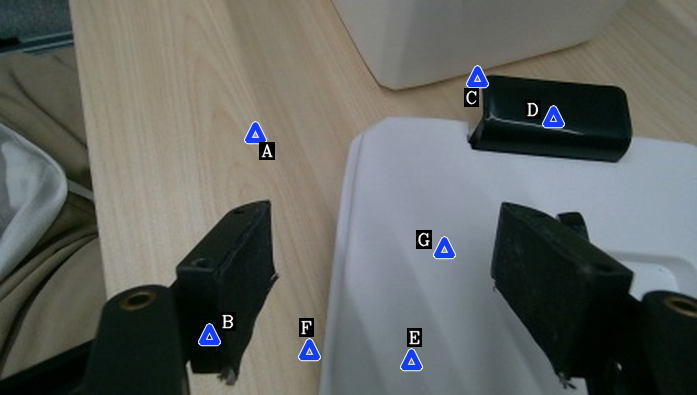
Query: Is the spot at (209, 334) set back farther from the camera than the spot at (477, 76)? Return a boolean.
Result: False
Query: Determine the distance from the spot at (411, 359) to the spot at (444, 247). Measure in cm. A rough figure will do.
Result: Approximately 5 centimeters.
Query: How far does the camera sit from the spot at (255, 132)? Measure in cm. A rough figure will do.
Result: Approximately 20 centimeters.
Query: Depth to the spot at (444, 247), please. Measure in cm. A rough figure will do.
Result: Approximately 15 centimeters.
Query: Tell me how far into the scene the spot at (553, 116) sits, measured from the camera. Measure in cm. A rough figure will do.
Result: Approximately 16 centimeters.
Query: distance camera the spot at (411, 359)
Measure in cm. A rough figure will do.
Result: Approximately 13 centimeters.
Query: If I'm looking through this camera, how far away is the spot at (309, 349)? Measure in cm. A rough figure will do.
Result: Approximately 15 centimeters.
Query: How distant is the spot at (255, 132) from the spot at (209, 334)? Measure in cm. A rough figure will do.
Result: Approximately 15 centimeters.
